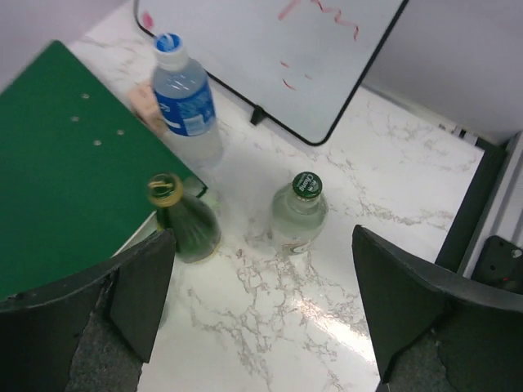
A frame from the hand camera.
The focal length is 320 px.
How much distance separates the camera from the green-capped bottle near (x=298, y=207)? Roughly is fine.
30 centimetres
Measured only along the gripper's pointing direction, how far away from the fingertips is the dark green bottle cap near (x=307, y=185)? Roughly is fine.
11 centimetres
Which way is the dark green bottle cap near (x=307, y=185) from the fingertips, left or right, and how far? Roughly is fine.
4 centimetres to the right
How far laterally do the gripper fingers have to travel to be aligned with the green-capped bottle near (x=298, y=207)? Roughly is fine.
3 centimetres to the right
